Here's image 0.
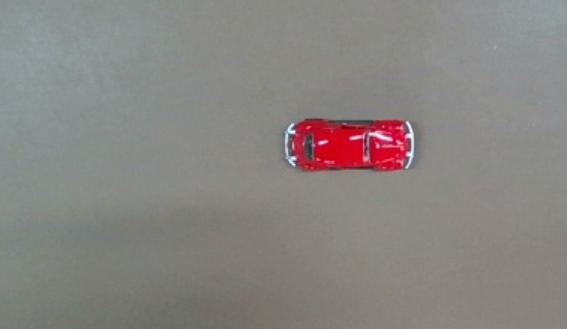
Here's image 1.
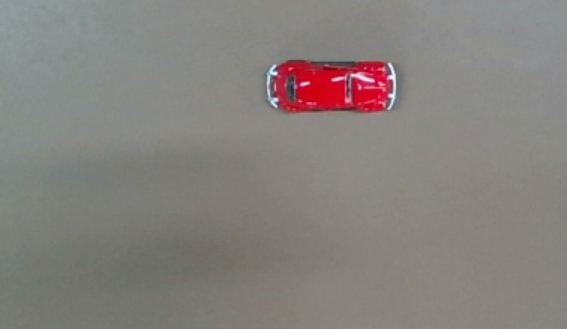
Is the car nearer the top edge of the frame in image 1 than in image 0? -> yes
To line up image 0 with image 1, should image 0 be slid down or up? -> up
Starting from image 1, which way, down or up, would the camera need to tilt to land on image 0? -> up
